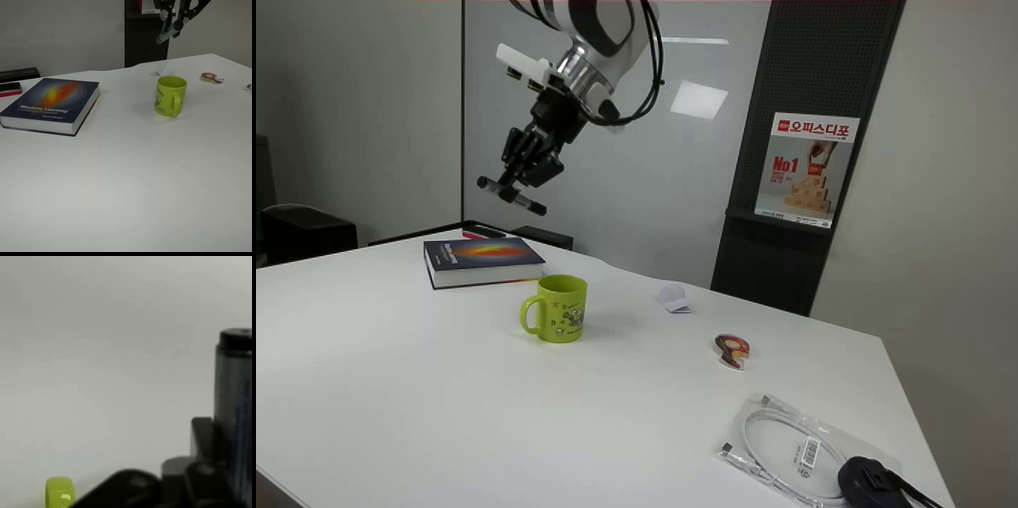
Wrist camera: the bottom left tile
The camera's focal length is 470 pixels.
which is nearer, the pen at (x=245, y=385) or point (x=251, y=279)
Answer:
the pen at (x=245, y=385)
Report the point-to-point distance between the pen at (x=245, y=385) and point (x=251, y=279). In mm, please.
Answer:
334 mm
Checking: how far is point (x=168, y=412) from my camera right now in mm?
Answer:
416 mm
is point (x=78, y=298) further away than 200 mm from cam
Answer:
yes
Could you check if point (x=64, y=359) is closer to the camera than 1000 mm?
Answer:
yes
